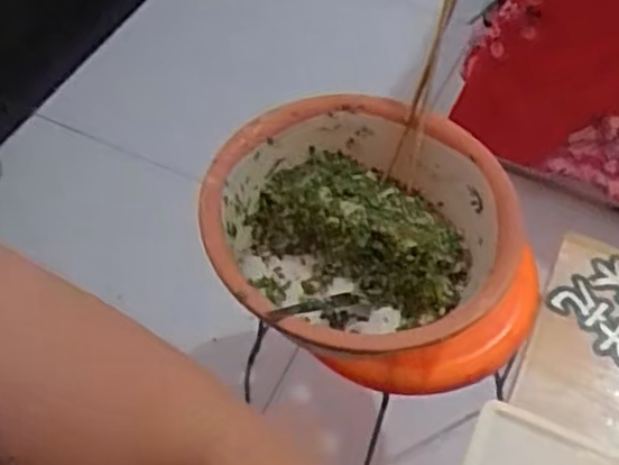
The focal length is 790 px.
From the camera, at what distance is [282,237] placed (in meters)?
0.820

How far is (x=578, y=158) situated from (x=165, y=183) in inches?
26.28

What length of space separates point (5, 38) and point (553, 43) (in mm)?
1040

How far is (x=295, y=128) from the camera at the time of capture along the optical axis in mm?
817

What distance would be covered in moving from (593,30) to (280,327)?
0.644 m

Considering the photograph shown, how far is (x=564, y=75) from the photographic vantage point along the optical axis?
1084mm

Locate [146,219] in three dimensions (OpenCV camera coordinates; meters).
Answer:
(-0.283, -0.022, 1.374)

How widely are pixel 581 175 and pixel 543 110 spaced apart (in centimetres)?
15.6

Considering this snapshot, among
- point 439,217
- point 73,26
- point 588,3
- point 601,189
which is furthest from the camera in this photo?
point 73,26

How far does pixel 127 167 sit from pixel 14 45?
0.417 meters

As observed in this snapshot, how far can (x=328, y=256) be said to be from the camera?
80.7 centimetres

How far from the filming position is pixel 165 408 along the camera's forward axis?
30.6 cm

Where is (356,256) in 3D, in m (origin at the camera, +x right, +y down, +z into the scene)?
(0.047, 0.024, 0.795)

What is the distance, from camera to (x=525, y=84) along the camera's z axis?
1.108 m

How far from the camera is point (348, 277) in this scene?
0.800 metres

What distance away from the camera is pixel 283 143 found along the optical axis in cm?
80.7

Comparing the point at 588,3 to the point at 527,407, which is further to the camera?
the point at 588,3

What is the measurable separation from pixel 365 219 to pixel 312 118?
12.3cm

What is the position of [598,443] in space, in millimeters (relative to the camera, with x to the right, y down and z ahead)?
(173, 126, 473)

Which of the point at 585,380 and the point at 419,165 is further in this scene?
the point at 419,165

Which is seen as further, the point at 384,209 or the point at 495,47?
the point at 495,47

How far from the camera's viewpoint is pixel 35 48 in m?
1.545

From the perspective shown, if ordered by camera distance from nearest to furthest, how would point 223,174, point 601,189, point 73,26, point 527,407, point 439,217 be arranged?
1. point 527,407
2. point 223,174
3. point 439,217
4. point 601,189
5. point 73,26
